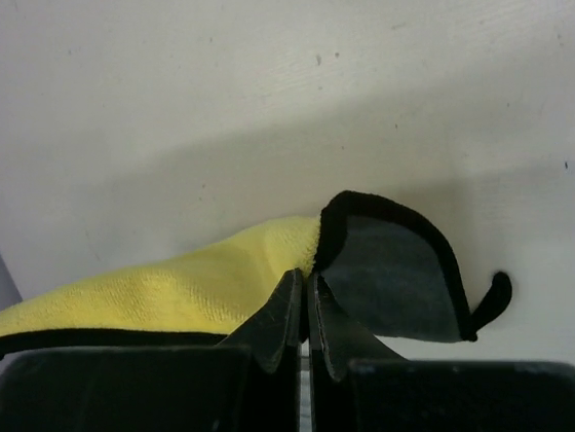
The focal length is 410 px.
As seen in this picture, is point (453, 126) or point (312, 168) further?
point (312, 168)

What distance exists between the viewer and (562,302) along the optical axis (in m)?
0.275

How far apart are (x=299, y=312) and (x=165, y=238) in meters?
0.383

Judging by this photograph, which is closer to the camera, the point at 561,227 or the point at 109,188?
the point at 561,227

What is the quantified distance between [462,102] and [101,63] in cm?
34.8

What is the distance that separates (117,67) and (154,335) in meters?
0.316

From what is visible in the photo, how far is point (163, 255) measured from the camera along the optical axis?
474 mm

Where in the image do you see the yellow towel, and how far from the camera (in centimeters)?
(178, 288), 18.3 centimeters

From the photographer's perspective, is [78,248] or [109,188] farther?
[78,248]

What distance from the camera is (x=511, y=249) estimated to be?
28.0cm

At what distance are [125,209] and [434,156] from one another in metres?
0.353

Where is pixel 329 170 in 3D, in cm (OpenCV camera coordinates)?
(3.4, -3.7, 33.2)

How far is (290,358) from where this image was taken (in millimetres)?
76

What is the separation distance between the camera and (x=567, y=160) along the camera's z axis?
246 millimetres

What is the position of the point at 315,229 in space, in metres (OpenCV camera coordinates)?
(0.010, 0.005, 0.143)

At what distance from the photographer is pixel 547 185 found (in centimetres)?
25.6

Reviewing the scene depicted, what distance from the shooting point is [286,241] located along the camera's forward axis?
0.146 metres

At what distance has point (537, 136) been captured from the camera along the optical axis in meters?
0.250
